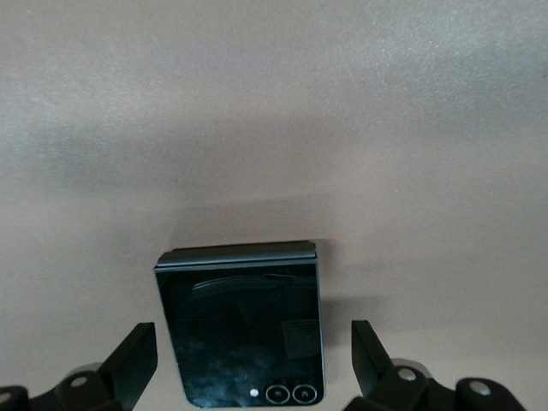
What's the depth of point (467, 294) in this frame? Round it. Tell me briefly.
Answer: Estimated at 6 in.
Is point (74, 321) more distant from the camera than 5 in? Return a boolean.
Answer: True
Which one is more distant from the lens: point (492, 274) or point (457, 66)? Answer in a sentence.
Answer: The farther one is point (492, 274).
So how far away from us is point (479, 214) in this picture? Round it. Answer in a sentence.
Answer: It's roughly 6 in from the lens.
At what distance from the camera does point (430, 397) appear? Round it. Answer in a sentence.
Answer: That's 4 in.
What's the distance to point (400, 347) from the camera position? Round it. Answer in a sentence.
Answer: Its depth is about 7 in.
